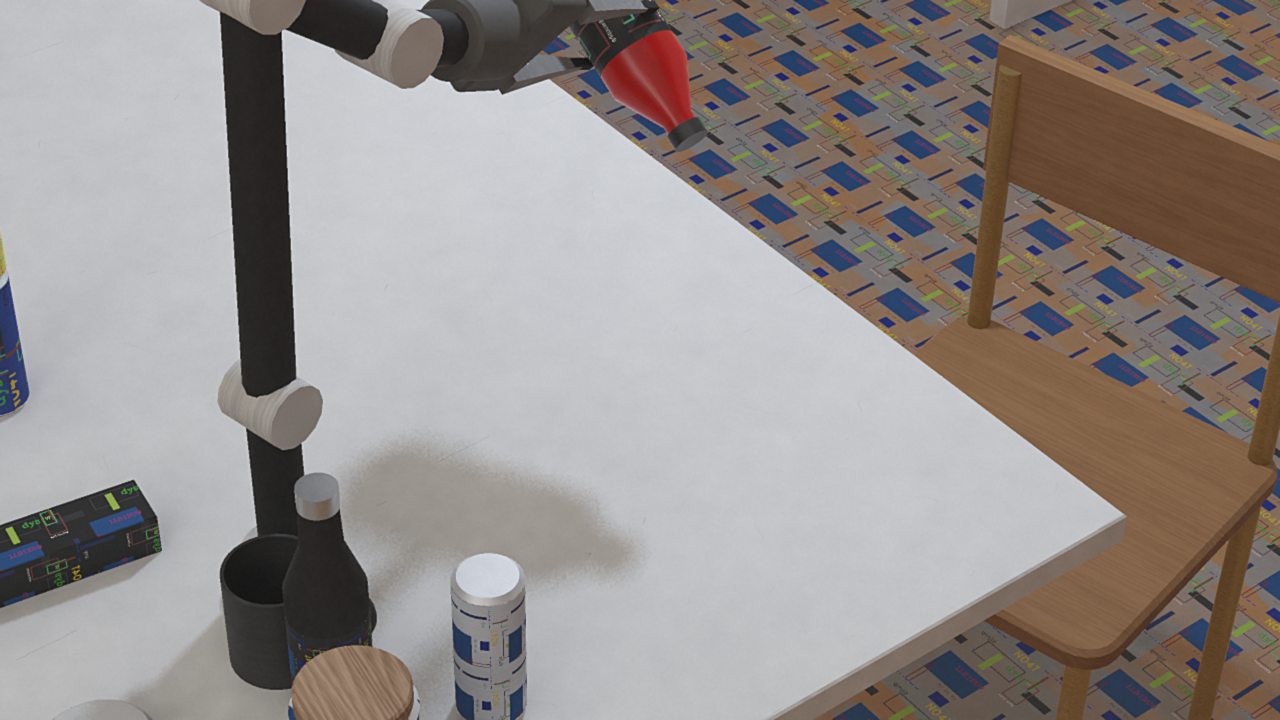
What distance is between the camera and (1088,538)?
6.590 feet

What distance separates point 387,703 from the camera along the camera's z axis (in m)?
1.673

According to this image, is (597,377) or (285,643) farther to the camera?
(597,377)

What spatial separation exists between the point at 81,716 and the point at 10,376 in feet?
1.290

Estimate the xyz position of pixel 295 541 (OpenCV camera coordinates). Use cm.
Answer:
(-25.8, 13.6, 186.6)

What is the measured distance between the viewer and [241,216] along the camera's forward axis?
172.5 centimetres

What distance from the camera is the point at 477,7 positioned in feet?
5.846

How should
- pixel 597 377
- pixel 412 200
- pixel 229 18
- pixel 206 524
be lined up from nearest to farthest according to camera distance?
pixel 229 18 < pixel 206 524 < pixel 597 377 < pixel 412 200

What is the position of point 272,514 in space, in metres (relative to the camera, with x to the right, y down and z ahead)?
(-0.278, 0.117, 1.889)

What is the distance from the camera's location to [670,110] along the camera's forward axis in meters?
1.971

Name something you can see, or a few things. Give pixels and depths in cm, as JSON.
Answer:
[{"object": "can", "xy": [489, 638], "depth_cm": 177.2}]

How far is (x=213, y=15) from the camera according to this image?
2.600 metres

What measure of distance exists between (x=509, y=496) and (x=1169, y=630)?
4.854 ft

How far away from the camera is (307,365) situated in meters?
2.159

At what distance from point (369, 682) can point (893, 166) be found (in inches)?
98.84

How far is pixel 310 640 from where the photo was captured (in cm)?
174.8

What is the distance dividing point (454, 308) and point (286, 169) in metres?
0.520

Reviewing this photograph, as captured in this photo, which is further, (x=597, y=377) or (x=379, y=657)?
(x=597, y=377)
